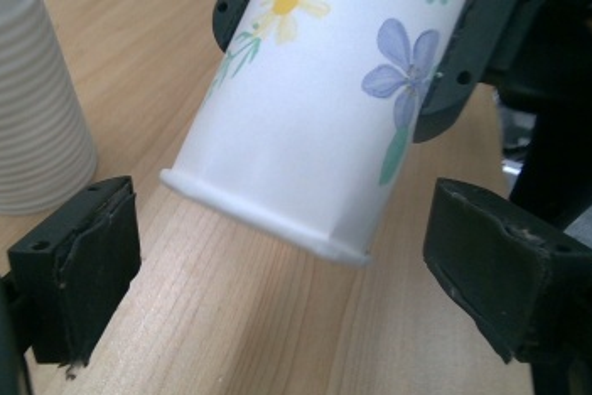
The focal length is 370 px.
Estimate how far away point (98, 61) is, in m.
0.29
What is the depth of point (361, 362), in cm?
16.7
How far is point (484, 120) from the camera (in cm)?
29.7
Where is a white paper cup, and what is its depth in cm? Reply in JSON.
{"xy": [290, 157], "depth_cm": 7.7}
